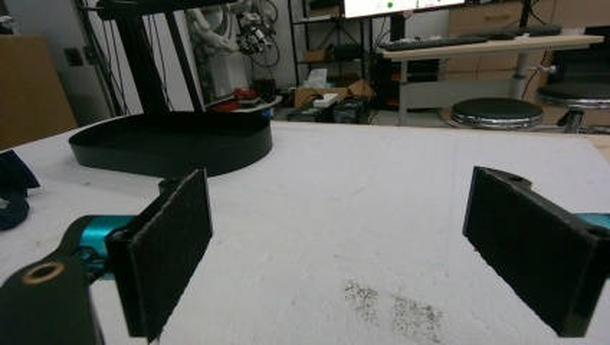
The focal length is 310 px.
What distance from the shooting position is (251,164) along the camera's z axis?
34.9 cm

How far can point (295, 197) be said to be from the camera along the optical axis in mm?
272

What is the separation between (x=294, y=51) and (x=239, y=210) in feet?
10.253

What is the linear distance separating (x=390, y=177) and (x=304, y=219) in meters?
0.098

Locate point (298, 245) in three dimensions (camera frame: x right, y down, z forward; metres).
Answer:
(-0.004, 0.050, 0.213)

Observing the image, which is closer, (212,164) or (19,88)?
(212,164)

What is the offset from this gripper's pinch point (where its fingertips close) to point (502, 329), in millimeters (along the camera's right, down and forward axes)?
(82, 66, 30)

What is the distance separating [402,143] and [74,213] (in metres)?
0.344

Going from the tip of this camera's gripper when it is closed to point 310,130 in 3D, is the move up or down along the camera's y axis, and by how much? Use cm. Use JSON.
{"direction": "up", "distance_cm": 6.7}

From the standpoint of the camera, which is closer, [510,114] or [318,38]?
[510,114]

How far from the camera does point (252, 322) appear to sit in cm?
15.9

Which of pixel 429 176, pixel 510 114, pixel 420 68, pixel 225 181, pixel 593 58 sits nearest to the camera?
pixel 429 176

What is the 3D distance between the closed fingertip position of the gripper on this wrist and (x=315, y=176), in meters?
0.196

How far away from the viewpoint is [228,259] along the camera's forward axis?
0.205 meters

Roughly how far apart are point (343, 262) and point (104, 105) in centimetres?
169.5

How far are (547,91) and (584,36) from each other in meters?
0.216

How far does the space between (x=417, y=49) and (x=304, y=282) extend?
55.64 inches

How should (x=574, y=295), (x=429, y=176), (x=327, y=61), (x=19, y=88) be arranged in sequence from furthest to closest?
(x=327, y=61) → (x=19, y=88) → (x=429, y=176) → (x=574, y=295)

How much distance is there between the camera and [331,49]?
3.020 metres

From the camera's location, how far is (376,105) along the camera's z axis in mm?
2854

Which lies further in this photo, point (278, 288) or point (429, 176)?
point (429, 176)

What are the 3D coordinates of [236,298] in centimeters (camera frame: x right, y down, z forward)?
(-3.8, 7.1, 17.5)

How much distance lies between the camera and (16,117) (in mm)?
1210

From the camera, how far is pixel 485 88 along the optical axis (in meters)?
1.605

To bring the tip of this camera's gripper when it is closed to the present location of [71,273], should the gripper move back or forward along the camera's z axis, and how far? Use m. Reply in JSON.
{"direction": "back", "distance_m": 0.058}

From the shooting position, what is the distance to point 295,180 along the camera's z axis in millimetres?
304

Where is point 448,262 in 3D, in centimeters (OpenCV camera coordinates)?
(8.5, 5.4, 18.5)
